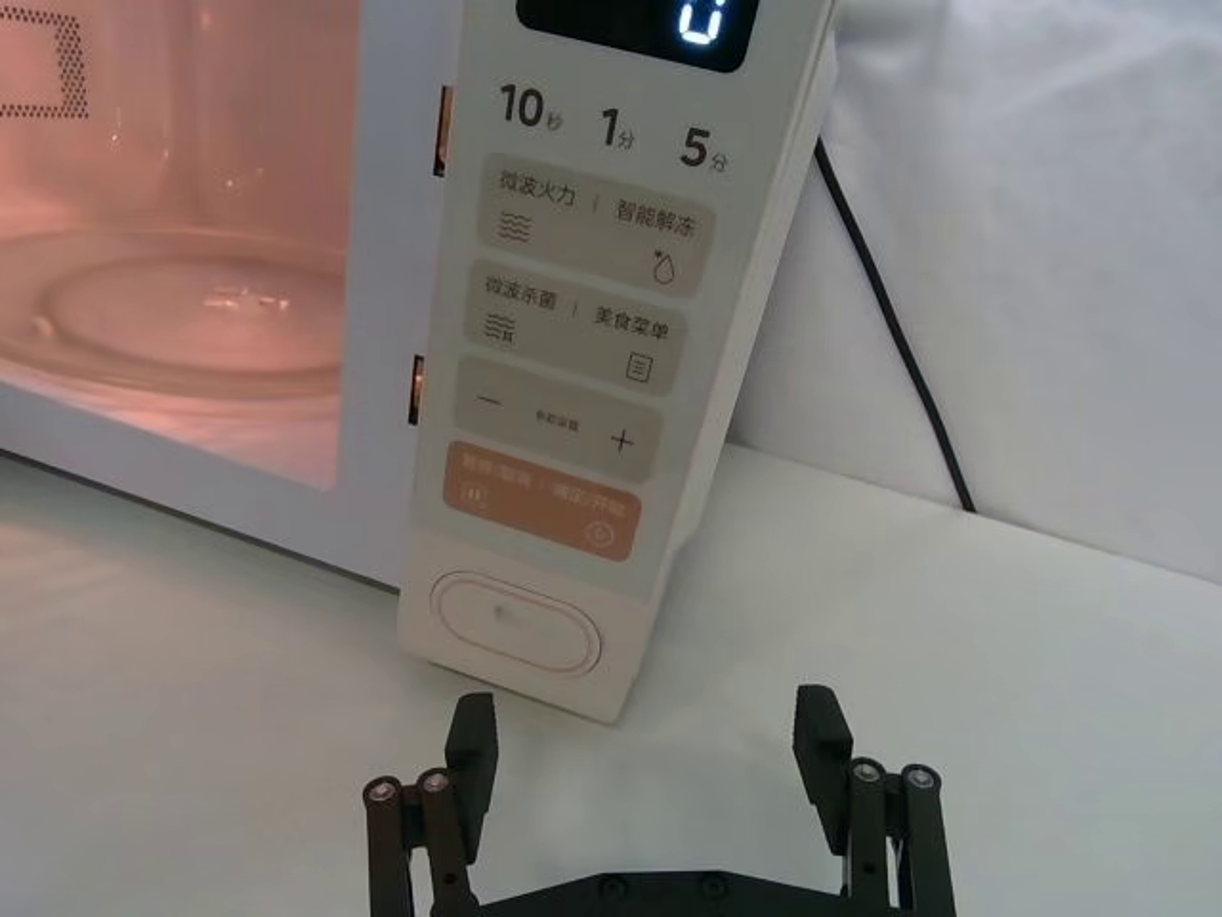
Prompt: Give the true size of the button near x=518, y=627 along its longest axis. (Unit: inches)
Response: 2.3 inches.

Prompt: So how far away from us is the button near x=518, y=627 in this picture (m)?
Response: 0.241 meters.

